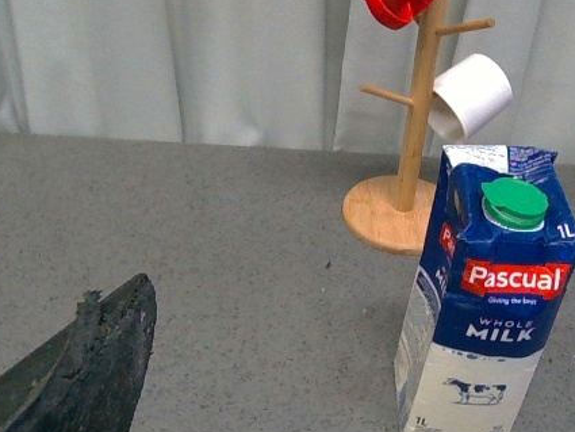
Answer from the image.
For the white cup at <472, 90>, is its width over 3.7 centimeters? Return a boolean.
true
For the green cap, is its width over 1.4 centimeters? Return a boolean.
true
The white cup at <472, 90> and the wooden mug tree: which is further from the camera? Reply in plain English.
Between the white cup at <472, 90> and the wooden mug tree, the one lying at greater depth is the wooden mug tree.
